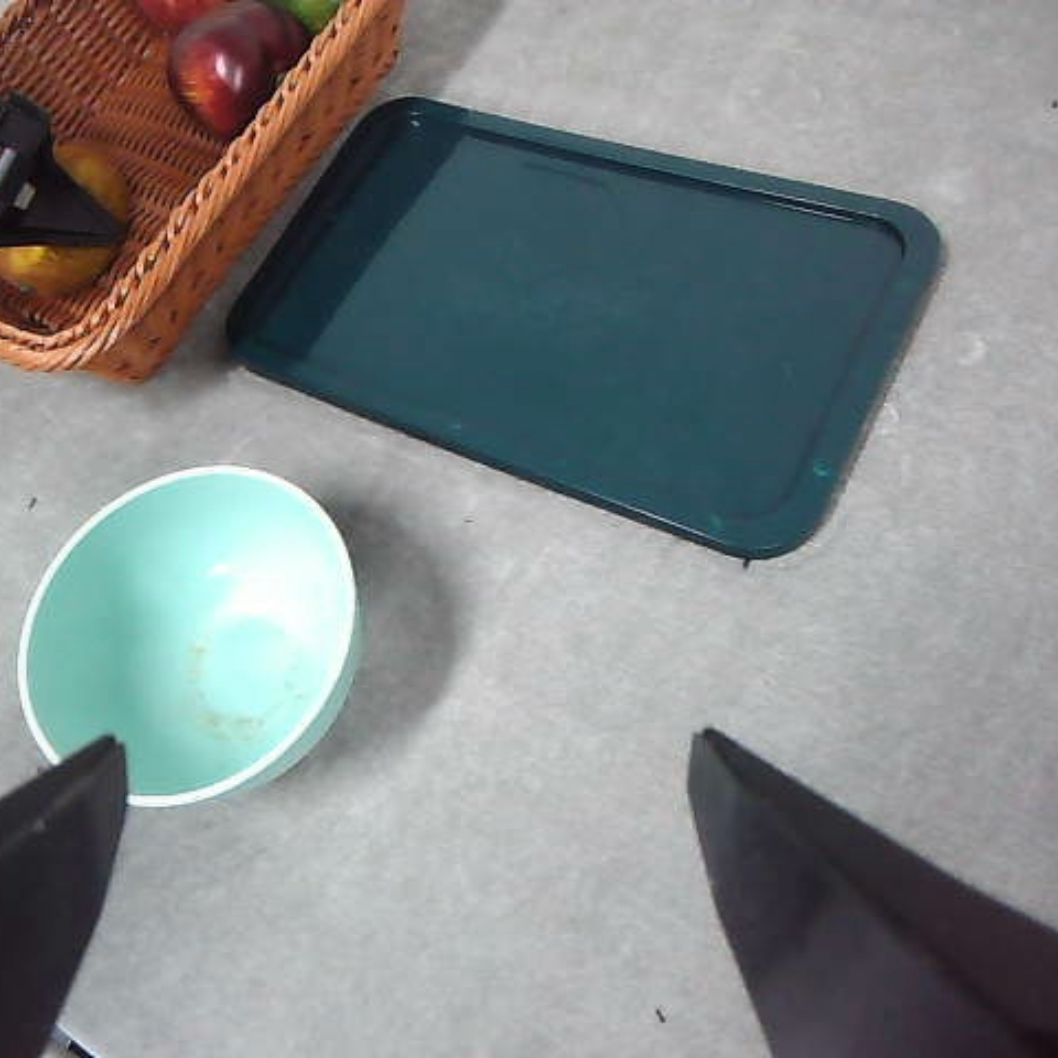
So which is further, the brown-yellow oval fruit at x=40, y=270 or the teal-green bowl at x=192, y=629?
The brown-yellow oval fruit.

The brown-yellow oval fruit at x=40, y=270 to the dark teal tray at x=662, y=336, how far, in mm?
281mm.

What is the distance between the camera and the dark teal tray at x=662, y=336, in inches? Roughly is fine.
16in.

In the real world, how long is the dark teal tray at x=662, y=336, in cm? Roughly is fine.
27cm.

